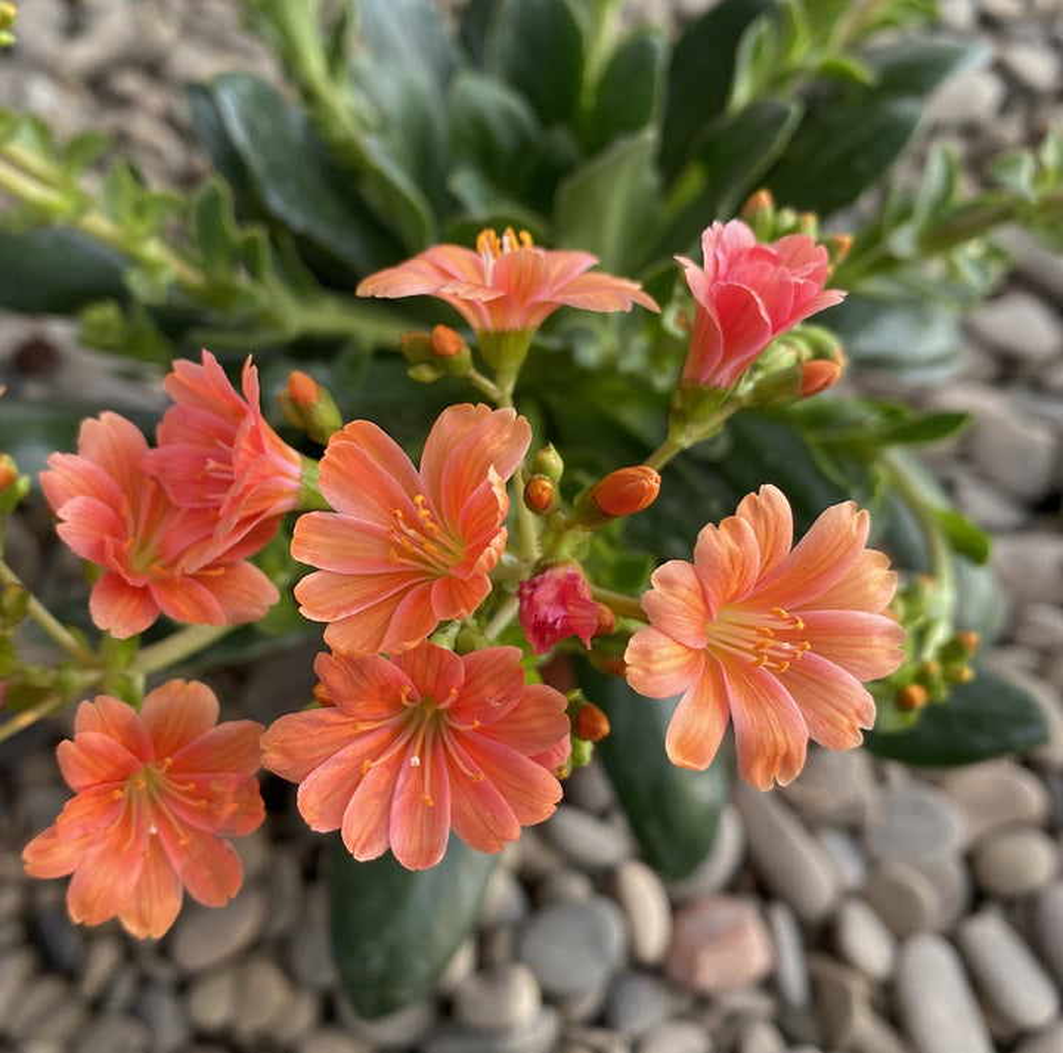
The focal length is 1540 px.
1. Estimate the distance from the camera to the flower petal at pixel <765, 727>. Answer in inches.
5.7 inches
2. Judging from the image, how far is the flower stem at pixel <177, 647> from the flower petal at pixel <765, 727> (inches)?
2.8 inches
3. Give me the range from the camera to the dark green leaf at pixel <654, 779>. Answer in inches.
8.9 inches
